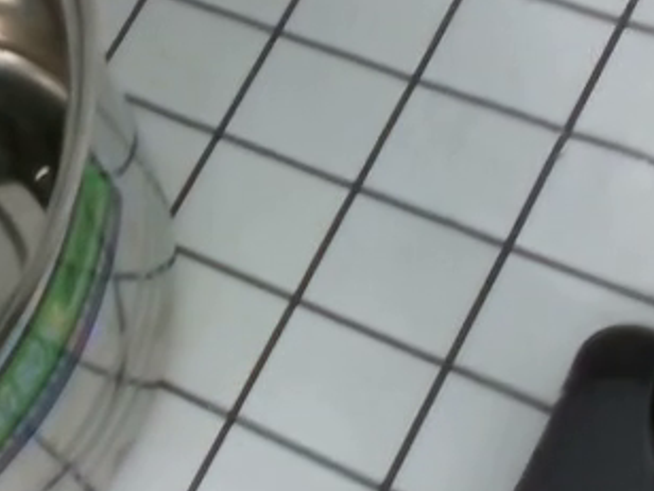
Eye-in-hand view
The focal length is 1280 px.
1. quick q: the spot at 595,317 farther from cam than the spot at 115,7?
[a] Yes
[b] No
[b] No
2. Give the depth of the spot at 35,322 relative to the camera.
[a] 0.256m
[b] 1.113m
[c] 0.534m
[a] 0.256m
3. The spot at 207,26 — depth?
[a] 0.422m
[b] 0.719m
[a] 0.422m
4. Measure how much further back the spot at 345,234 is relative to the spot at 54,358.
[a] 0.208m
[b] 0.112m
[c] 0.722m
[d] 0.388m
[b] 0.112m
